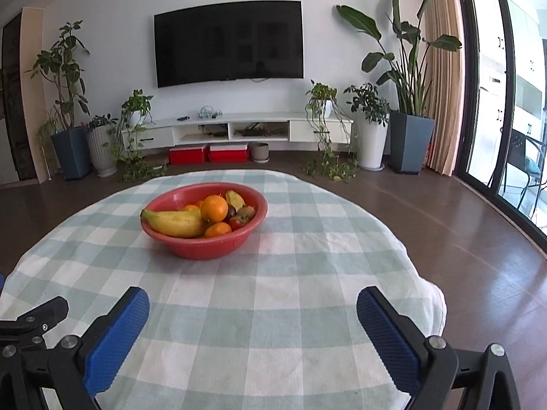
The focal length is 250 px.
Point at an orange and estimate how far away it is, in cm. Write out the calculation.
Location: (215, 206)
Edge pixels: (200, 208), (228, 208)
Size in the image = 228 − 200 = 28 px
Physical size ≈ 3.8 cm
Depth = focal length × physical size ÷ size in the image = 250 × 3.8 ÷ 28 = 33.9 cm
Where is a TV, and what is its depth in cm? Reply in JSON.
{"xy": [245, 39], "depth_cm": 182.6}
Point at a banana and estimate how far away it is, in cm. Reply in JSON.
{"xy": [183, 225], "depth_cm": 32.8}
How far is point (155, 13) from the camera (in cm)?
169.9
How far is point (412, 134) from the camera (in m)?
1.754
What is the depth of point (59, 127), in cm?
208.0
